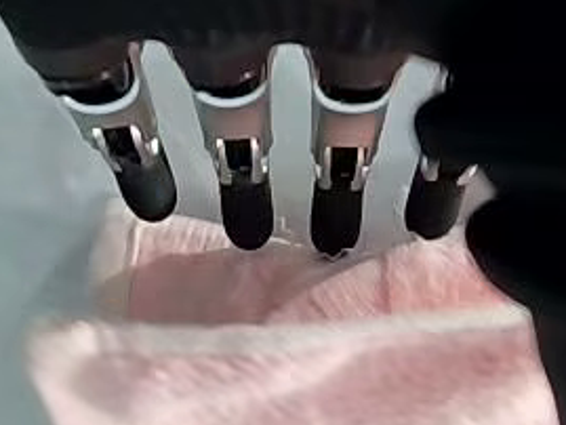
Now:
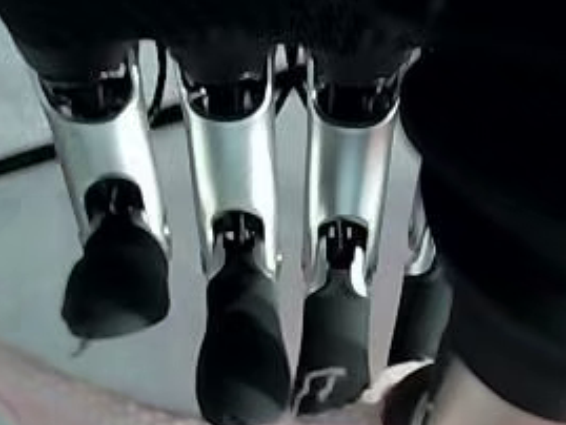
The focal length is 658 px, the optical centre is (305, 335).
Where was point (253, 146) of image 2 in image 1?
moved
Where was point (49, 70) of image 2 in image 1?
on the gripper
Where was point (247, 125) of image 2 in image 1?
on the gripper
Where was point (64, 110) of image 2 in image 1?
on the gripper
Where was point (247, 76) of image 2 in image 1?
on the gripper
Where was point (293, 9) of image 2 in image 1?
on the gripper
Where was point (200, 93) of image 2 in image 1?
on the gripper
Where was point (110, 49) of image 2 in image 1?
on the gripper
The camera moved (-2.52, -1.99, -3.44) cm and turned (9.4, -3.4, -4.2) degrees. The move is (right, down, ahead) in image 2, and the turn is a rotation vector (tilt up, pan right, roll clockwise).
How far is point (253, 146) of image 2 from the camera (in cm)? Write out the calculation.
Match in image 1: it moved, so can't triangulate
Estimated depth: about 15.1 cm
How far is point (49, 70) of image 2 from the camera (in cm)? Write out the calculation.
Match in image 1: it moves with the camera, so can't triangulate
Estimated depth: about 10.9 cm
